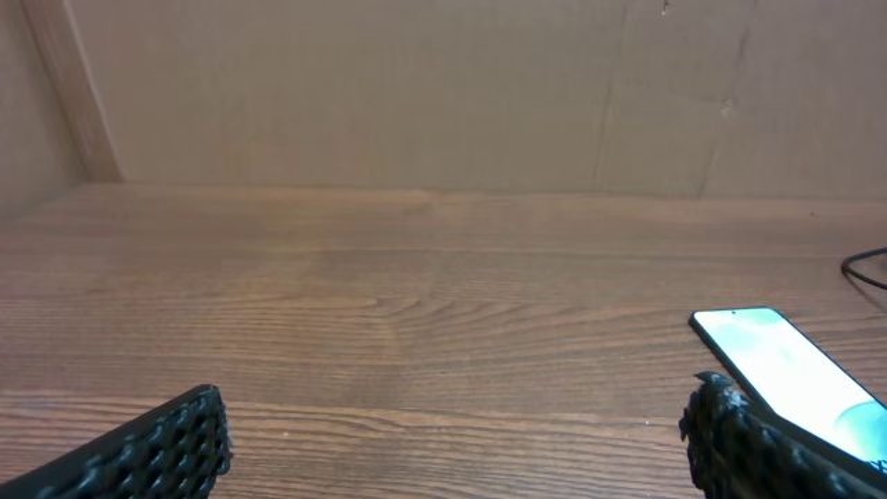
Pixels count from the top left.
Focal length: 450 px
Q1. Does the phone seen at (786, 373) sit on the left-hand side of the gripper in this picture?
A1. No.

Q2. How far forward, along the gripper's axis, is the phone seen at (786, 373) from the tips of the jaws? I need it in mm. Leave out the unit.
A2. 175

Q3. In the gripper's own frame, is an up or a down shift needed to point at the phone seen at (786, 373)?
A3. down

